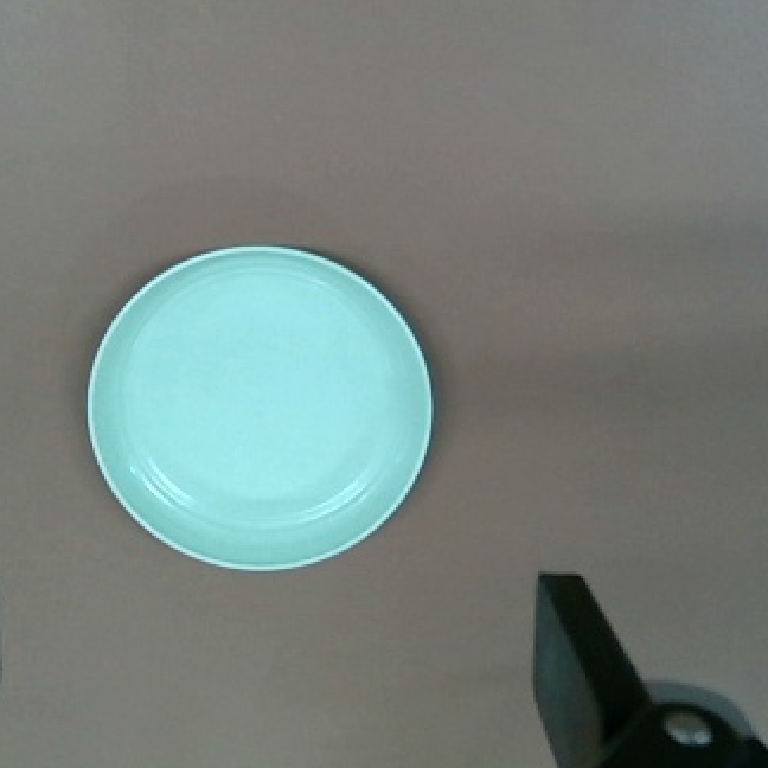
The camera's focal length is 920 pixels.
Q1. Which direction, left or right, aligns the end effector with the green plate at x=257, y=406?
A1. Left

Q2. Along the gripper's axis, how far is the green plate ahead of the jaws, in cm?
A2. 38.1 centimeters

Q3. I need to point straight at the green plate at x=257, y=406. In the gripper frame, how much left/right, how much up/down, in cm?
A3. 3.2 centimeters to the left, 7.3 centimeters down

